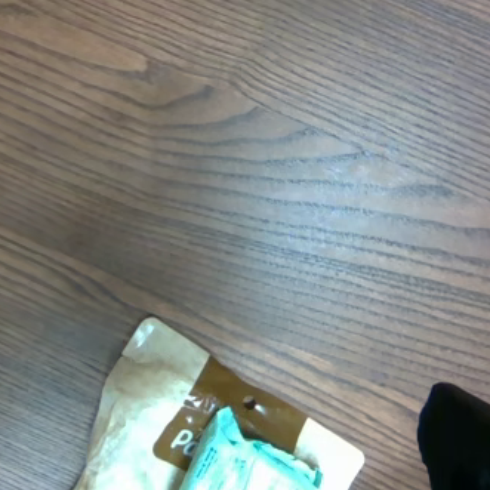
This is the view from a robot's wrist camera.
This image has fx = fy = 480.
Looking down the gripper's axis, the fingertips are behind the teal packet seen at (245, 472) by 9.9 centimeters.
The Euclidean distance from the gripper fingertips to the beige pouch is 17.5 centimeters.
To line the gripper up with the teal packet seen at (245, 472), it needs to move 3.7 centimeters to the right.
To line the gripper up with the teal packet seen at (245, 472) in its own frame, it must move 14.6 centimeters down.
